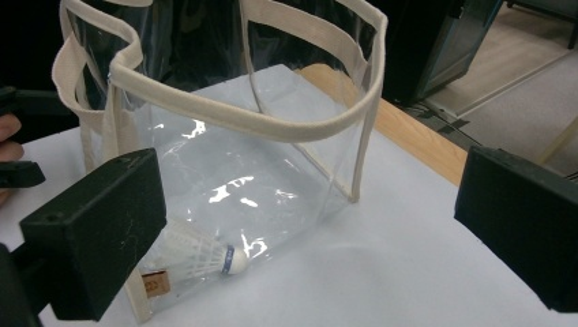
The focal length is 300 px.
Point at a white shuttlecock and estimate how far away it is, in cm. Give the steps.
Pixel: (191, 255)
Endpoints: (189, 279), (209, 237)
Span in the image = sqrt((209 - 189)^2 + (279 - 237)^2) = 47 px
True span ≈ 4.3 cm
Distance from the camera = focal length * true span / span in the image = 300 * 4.3 / 47 = 27.4 cm
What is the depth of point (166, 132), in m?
0.408
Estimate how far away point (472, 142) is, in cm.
150.5
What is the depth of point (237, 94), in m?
0.488
